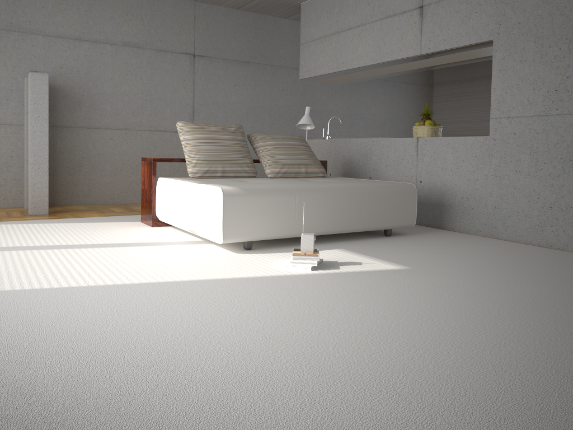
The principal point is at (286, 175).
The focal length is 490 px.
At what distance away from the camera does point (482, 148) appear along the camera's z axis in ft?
16.4

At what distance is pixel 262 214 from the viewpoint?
13.1 feet

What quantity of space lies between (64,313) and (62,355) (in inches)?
20.7

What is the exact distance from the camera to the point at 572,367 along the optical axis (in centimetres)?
189

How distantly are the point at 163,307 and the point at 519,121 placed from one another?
374 cm

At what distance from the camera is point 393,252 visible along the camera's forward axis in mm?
4054

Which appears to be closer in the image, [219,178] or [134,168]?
[219,178]

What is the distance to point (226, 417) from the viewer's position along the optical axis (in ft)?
4.85

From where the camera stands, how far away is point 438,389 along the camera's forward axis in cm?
169

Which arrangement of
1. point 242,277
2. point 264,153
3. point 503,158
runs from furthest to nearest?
1. point 264,153
2. point 503,158
3. point 242,277

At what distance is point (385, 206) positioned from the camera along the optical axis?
4699mm

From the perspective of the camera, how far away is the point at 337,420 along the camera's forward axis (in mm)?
1476

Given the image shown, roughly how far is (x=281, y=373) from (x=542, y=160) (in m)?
3.66

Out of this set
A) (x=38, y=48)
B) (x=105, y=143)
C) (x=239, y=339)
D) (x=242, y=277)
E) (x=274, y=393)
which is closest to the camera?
(x=274, y=393)

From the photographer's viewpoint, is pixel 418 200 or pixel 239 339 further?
pixel 418 200

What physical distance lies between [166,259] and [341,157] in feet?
12.5

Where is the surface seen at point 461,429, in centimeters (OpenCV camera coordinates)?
(51, 74, 144)

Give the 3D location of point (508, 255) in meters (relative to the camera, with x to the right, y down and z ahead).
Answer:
(1.82, 0.65, 4.07)

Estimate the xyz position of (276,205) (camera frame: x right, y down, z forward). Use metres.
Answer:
(-0.08, 0.25, 4.05)

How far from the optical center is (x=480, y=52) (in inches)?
216

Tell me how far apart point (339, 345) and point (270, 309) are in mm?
544

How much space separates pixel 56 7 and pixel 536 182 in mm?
6284

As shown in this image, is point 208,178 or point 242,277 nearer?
point 242,277
